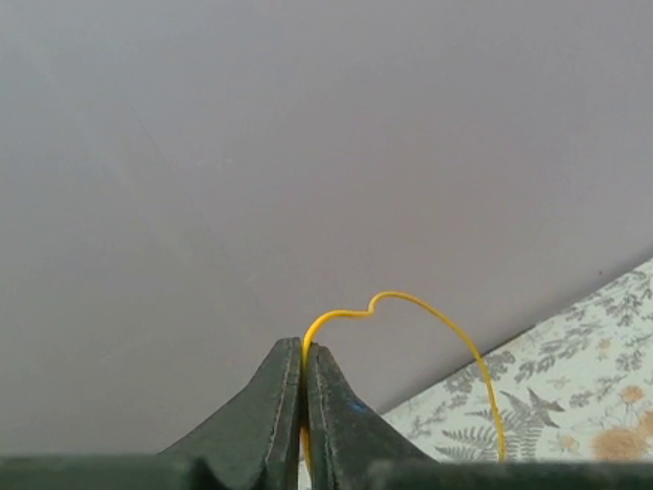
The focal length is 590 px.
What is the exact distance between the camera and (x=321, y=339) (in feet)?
1.964

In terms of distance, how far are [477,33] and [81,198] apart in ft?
1.193

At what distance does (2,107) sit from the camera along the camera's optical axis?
45.0 centimetres

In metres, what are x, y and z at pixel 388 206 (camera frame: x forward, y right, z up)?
(0.559, 0.058, 0.036)

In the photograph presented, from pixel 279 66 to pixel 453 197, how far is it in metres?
0.206

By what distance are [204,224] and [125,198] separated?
71 mm

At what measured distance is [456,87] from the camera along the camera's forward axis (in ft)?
1.743

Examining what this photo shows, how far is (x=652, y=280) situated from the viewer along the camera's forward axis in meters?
0.621

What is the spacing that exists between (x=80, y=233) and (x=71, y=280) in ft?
0.153

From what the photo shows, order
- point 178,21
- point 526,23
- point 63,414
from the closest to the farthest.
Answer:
1. point 178,21
2. point 526,23
3. point 63,414

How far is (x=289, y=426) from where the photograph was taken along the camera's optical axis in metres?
0.091

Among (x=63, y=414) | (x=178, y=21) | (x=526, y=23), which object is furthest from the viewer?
(x=63, y=414)

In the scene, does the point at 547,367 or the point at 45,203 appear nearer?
the point at 45,203

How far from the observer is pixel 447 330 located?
24.89 inches

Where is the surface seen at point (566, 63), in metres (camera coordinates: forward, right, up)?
(0.547, 0.218, 0.163)

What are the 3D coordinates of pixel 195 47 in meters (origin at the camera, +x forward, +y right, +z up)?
(0.468, -0.103, 0.154)

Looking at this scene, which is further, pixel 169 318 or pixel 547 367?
pixel 547 367

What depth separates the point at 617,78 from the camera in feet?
1.858

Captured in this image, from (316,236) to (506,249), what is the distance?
20.3 centimetres

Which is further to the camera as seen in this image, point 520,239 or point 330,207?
point 520,239

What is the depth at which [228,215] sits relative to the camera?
52.4cm

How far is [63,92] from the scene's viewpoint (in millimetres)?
457

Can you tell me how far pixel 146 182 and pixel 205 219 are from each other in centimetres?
6.0
